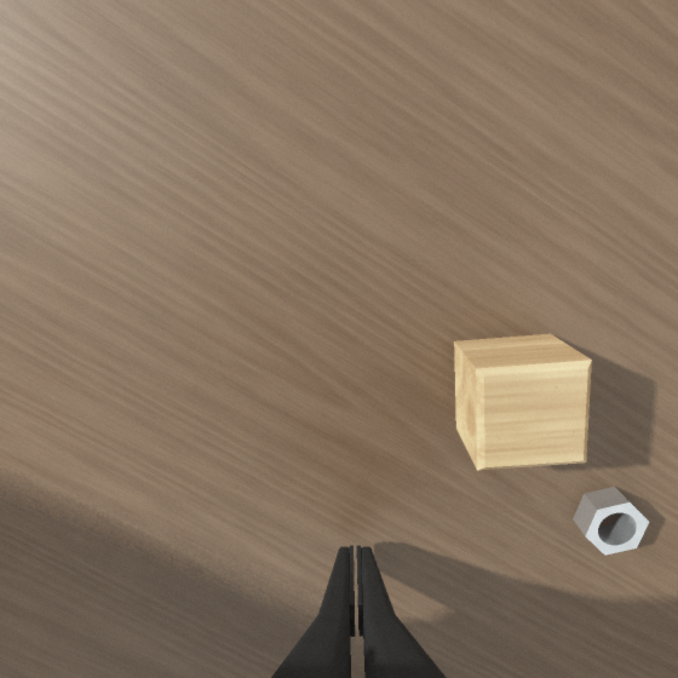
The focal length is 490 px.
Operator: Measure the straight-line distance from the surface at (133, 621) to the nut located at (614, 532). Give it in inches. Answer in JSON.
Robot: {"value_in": 5.0}
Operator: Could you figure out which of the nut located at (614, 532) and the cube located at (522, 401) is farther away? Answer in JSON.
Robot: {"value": "nut"}
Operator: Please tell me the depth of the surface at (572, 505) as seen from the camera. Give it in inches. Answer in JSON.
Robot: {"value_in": 4.7}
